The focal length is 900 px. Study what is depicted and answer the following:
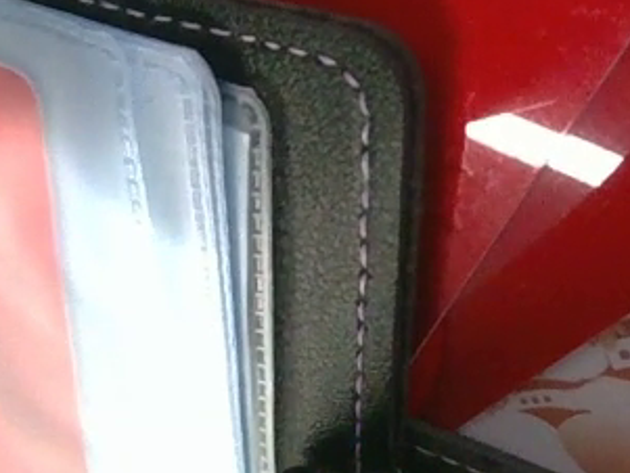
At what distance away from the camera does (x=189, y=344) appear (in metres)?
0.092

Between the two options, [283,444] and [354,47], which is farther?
[283,444]

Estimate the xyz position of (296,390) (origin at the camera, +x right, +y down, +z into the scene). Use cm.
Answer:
(-0.2, 1.5, 8.9)

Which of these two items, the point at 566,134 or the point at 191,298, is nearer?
the point at 566,134

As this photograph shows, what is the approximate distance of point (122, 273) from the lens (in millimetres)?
92

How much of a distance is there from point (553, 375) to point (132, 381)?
4.6 cm

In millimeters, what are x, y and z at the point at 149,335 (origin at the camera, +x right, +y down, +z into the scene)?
(-17, 10, 94)

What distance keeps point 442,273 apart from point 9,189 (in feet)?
0.153

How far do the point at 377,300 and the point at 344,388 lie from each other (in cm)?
1.1

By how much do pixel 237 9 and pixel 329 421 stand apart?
0.134 feet

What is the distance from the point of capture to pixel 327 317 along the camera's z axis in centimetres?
8.3

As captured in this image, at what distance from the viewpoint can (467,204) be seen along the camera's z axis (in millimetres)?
76

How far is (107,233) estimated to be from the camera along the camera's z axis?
0.295 feet

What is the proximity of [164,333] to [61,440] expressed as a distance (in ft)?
0.101

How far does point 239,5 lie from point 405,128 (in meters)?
0.017

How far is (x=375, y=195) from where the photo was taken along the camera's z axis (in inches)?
2.97

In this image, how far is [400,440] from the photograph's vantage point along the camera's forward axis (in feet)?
0.293

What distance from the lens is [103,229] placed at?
0.090 meters

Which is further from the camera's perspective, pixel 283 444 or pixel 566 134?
pixel 283 444

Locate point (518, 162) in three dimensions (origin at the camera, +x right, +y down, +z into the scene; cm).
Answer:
(1.6, -0.6, 7.1)

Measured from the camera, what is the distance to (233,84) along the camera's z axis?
0.076 m
